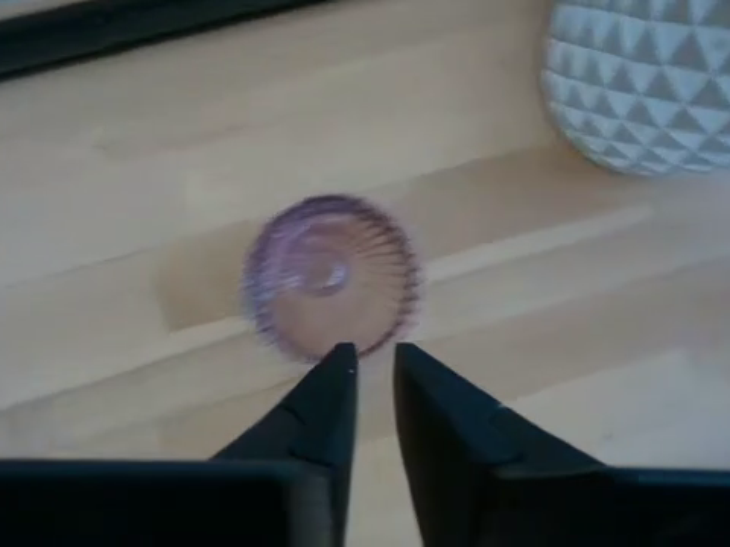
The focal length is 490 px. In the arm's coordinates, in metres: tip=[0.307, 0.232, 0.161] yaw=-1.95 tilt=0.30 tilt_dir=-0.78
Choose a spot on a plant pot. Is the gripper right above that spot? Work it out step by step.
Plant pot: pixel (672, 76)
Going straight down, the gripper lands at: (327, 311)
Error right in the image ≈ 0.136 m
Error up in the image ≈ 0.092 m
Image right, in the arm's axes = (cos(yaw), sin(yaw)) = (cos(-1.95), sin(-1.95)) = (-0.370, -0.929)
Image up, in the arm's axes = (-sin(yaw), cos(yaw)) = (0.929, -0.370)
Move = error right * image right + error up * image up = 0.136 * (-0.370, -0.929) + 0.092 * (0.929, -0.370) = (0.035, -0.160) m
Target = tip + move = (0.307, 0.232) + (0.035, -0.160) = (0.342, 0.072) m
Distance to move = sqrt(0.035^2 + (-0.160)^2) = 0.164 m
Lined up (within 0.02 m)? 0.164 >= 0.02, so no
